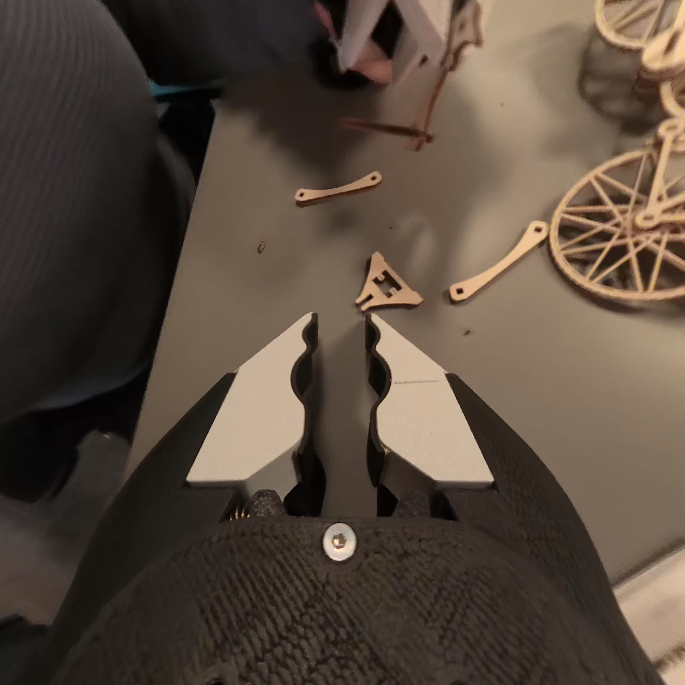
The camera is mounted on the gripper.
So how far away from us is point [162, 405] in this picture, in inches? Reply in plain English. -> Seen from the camera, point [162, 405] lies at a depth of 7.1 inches.
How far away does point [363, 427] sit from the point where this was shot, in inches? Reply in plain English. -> The distance between the lens and point [363, 427] is 5.6 inches.
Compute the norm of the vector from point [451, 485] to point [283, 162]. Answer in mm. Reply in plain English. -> The direct distance between point [451, 485] and point [283, 162] works out to 222 millimeters.
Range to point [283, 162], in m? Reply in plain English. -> The estimated depth of point [283, 162] from the camera is 0.203 meters.
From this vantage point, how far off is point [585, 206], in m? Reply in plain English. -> Point [585, 206] appears at a camera distance of 0.140 meters.
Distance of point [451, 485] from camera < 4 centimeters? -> No.
